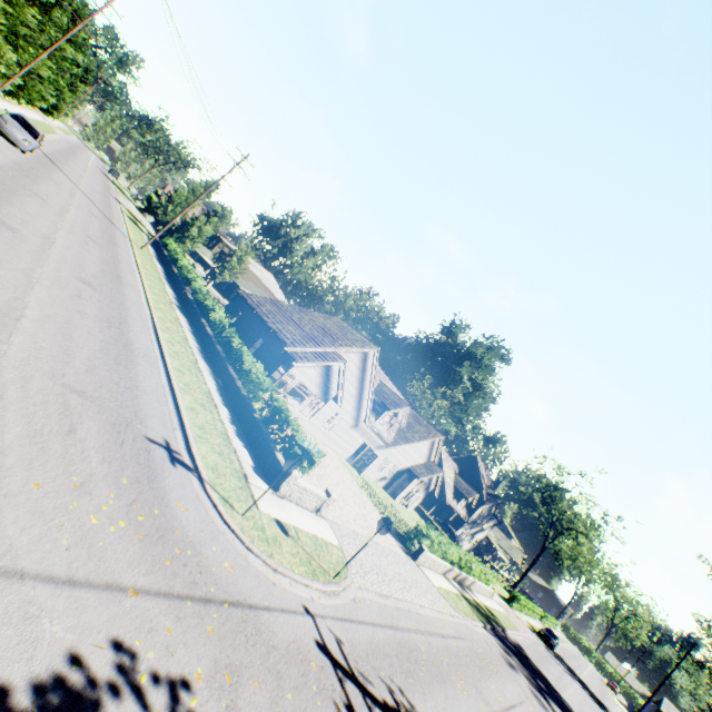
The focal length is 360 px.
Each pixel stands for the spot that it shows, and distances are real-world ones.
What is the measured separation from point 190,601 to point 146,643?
110 cm

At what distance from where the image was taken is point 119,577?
5.02 metres

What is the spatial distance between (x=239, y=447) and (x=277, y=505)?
252cm

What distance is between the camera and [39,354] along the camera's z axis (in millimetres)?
7586

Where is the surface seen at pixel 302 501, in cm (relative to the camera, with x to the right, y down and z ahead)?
(-194, 523, 1282)

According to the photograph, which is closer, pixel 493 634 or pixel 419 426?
pixel 493 634

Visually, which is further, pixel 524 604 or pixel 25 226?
pixel 524 604

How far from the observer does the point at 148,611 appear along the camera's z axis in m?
4.98

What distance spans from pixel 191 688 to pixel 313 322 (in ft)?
74.8

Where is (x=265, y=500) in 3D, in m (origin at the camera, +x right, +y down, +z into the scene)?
(-2.72, 4.33, 10.70)

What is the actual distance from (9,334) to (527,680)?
28539mm

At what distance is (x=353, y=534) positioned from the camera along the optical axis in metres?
15.3

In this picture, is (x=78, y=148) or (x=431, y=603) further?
(x=78, y=148)

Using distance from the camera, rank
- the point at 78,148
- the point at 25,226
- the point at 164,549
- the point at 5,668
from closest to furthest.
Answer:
1. the point at 5,668
2. the point at 164,549
3. the point at 25,226
4. the point at 78,148

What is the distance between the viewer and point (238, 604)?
6.49m

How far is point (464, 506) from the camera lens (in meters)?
49.9

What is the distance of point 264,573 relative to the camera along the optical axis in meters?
7.88

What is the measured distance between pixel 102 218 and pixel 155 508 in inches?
1124

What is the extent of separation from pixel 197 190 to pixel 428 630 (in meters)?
73.2

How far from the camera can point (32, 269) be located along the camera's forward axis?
10.5 meters

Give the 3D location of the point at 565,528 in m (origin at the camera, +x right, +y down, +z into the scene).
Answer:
(35.69, 29.44, 60.59)

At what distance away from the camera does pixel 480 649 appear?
1727cm

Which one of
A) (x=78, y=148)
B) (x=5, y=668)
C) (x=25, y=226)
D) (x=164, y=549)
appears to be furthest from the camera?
(x=78, y=148)
